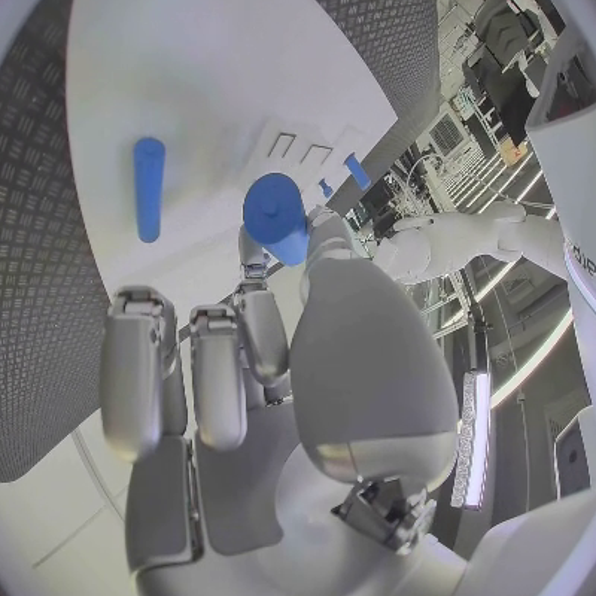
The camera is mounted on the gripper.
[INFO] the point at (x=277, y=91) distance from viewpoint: 9.4cm
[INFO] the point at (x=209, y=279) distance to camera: 25.2cm
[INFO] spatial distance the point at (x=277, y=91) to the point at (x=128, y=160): 8.8cm
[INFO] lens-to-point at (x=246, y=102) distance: 8.8cm
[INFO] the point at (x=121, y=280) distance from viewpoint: 11.9cm
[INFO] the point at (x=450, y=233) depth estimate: 34.1cm
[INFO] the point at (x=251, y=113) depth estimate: 9.6cm
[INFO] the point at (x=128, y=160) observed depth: 6.4cm
